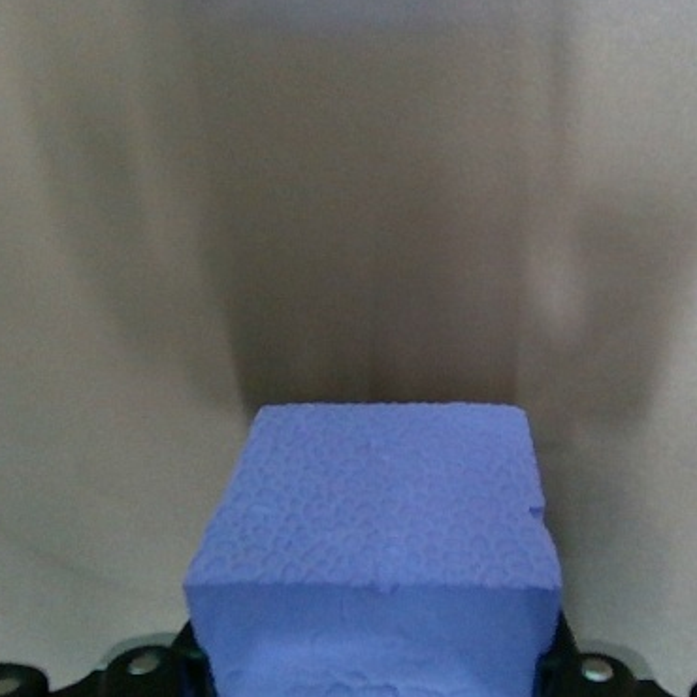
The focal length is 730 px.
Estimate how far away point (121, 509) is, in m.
0.22
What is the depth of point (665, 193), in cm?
14.1
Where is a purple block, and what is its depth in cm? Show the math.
Location: (375, 575)
Endpoints: (187, 597), (558, 597)
Apparent size = 558 − 187 = 371 px
True size ≈ 5.8 cm
Distance from the camera = focal length × true size ÷ apparent size = 730 × 5.8 ÷ 371 = 11.4 cm
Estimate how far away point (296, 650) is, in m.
0.12
